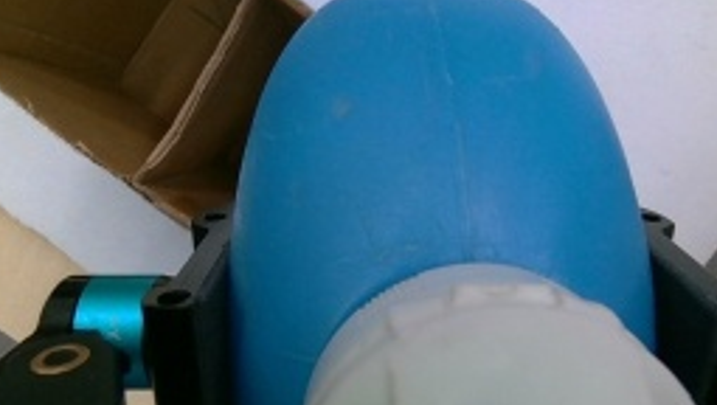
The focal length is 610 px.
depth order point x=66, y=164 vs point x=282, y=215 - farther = Point x=66, y=164.
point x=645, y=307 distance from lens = 9cm.
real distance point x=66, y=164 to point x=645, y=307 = 42cm.
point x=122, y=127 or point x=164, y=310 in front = Point x=164, y=310.
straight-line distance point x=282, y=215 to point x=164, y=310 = 2cm.
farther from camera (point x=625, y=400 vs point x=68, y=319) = Point x=68, y=319.
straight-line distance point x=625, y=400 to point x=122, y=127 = 31cm.
